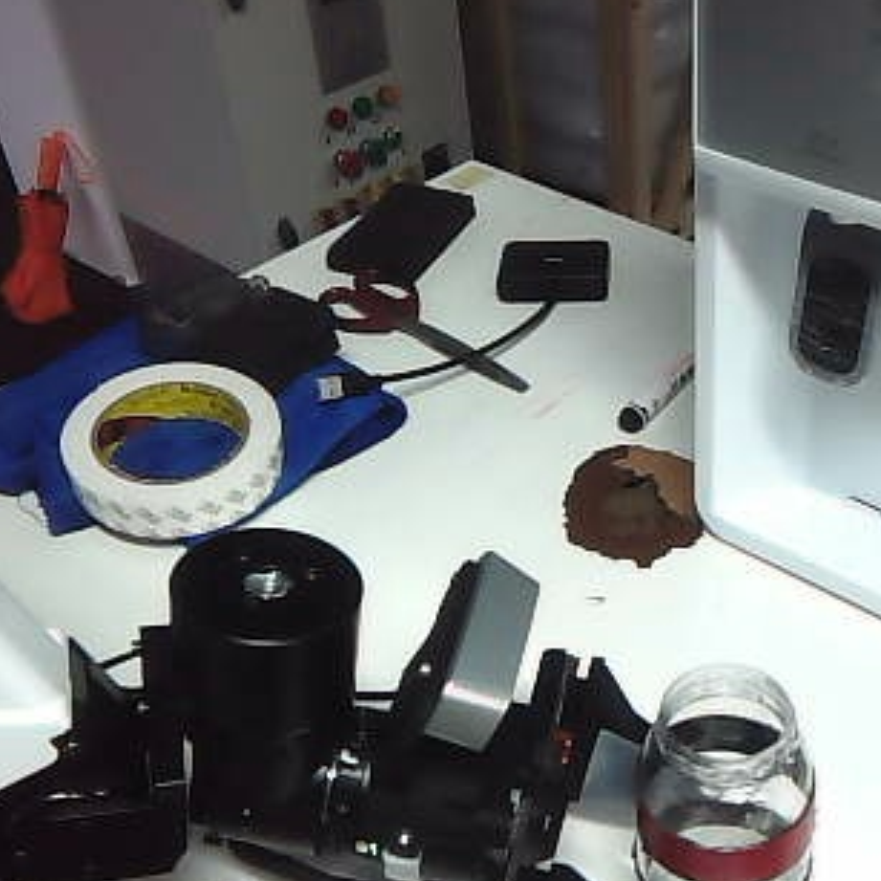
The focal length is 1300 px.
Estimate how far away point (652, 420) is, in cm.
77.3
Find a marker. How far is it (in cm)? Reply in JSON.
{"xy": [638, 408], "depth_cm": 76.4}
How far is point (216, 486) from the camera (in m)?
0.686
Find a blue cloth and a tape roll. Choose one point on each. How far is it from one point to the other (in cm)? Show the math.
Blue cloth: pixel (7, 451), depth ≈ 75.3 cm
Tape roll: pixel (156, 509), depth ≈ 67.5 cm
Difference across the image ≈ 11.7 cm
Depth difference = 75.3 - 67.5 = 7.8 cm
Total distance = √(difference across the image² + depth difference²) = √(11.7² + 7.8²) = 14.1 cm
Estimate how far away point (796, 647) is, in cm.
63.1
